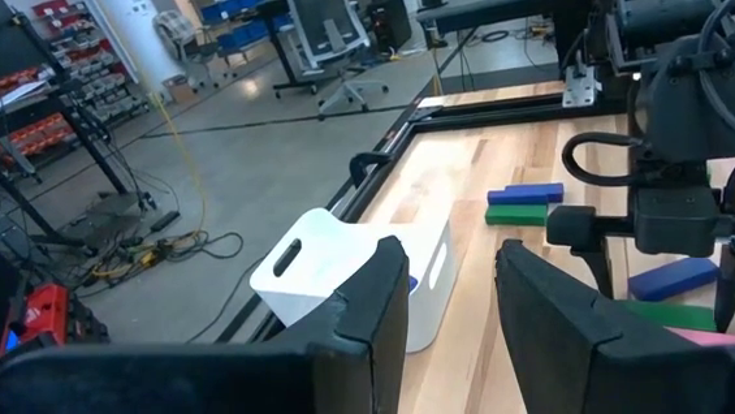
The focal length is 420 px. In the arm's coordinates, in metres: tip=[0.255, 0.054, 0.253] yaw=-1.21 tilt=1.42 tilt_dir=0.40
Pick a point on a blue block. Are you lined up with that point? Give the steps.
Blue block: at (690, 272)
Going straight down, the gripper lands: below the image
Offset right in the image ≈ 0.186 m
Offset up in the image ≈ 0.210 m
Image right, in the arm's axes = (cos(yaw), sin(yaw)) = (cos(-1.21), sin(-1.21)) = (0.353, -0.936)
Image up, in the arm's axes = (-sin(yaw), cos(yaw)) = (0.936, 0.353)
Move = offset right · image right + offset up · image up = 0.186 · (0.353, -0.936) + 0.210 · (0.936, 0.353) = (0.262, -0.100) m
Goal = tip + move = (0.255, 0.054) + (0.262, -0.100) = (0.517, -0.046) m
Length of the move = √(0.262² + (-0.100)²) = 0.280 m
Lined up (within 0.02 m)? 0.280 ≥ 0.02, so no
